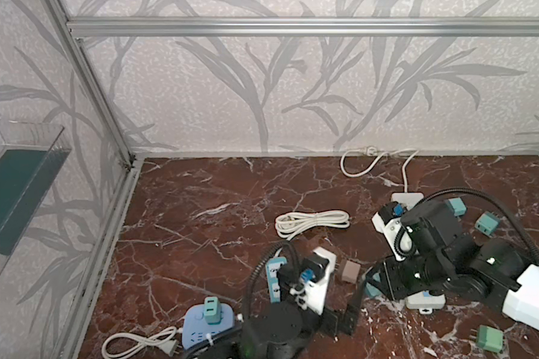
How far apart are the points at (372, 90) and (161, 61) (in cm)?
52.3
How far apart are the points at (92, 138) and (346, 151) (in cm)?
66.9
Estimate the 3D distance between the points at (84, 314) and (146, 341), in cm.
18.3
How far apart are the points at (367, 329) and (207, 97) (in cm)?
69.5
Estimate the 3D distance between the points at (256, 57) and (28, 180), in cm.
56.6
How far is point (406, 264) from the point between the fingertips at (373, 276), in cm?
11.9
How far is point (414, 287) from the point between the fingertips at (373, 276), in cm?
12.1
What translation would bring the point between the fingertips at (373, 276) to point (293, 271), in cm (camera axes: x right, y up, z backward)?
-13.5, 2.5, 8.8
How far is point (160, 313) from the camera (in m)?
0.952
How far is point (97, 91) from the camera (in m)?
1.084
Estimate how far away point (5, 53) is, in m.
0.813
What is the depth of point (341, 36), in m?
1.021
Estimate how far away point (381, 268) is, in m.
0.680
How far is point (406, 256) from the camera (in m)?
0.678
